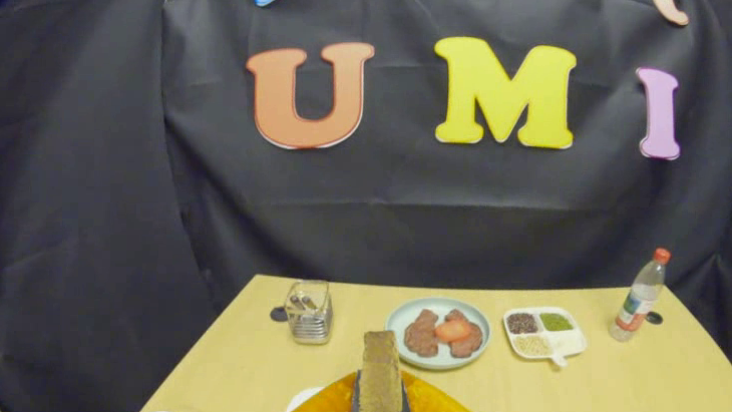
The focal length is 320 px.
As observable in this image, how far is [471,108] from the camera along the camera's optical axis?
72.0 cm

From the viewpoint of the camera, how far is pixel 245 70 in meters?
0.746

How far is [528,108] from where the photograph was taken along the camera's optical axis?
27.36 inches

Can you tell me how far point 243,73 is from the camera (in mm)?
746

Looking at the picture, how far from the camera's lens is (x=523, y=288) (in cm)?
82.1

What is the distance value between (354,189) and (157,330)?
73.9 centimetres

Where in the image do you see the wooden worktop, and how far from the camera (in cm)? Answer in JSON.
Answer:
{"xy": [644, 377], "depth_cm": 34.1}

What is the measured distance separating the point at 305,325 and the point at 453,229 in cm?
46.4

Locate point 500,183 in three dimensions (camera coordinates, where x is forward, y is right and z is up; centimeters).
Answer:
(75.8, 33.4, 6.9)

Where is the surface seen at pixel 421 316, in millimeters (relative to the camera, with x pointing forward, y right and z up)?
(598, 108, -249)

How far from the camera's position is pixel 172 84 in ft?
2.353

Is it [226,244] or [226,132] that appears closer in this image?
[226,132]

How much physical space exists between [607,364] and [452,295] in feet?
1.316

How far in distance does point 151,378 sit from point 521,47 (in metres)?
1.461

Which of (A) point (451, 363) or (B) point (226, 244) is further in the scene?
(B) point (226, 244)

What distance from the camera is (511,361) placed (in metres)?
0.473

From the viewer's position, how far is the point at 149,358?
0.676 metres

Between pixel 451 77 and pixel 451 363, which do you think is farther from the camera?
pixel 451 77
